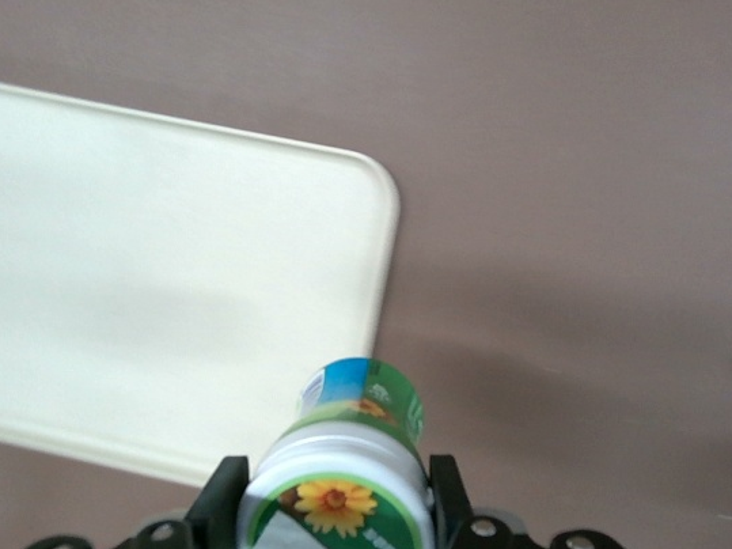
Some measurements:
[request] Measure how far pixel (676,360) and the green gum at (357,405) are from each other. (Unit: millimeters) Just the number.
[reply] 290
[request] Is the green gum at (357,405) further away from the camera than pixel (527,196)? (yes/no)
[reply] No.
[request] Range to the cream tray at (137,281) in millimeters? Just the number.
[reply] 382
